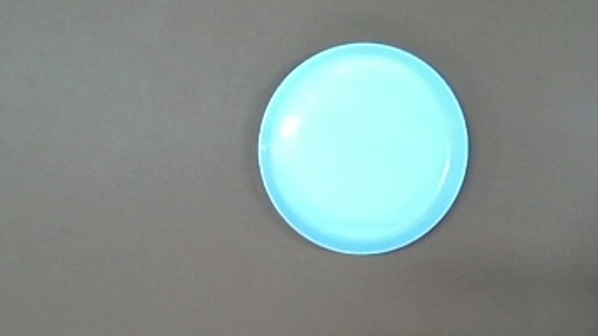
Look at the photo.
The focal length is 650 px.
Would you mind estimating how wide the blue plate is? Report lengths in millimetres. Roughly is fine.
Answer: 186
Tell me the distance between the camera and the blue plate. Report lengths in millimetres. Roughly is fine.
Answer: 588
